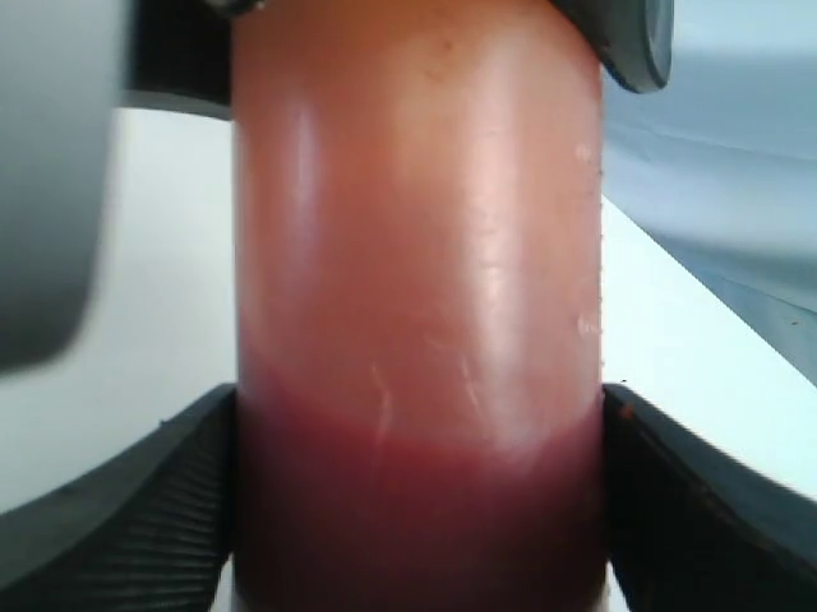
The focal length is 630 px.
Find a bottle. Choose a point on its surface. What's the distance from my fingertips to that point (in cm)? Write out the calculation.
Where the fingertips would meet: at (416, 456), depth ≈ 12.0 cm
Bottle: at (415, 319), depth ≈ 8.7 cm
Ahead = object depth - fingertip depth = 8.7 - 12.0 = -3.3 cm
Right of the fingertips ≈ -0.1 cm
Down from the fingertips ≈ -2.8 cm
Total distance = √(ahead² + right² + down²) = √((-3.3)² + (-0.1)² + (-2.8)²) = 4.3 cm
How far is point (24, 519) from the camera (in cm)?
6.9
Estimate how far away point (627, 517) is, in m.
0.098
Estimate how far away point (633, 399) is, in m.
0.107
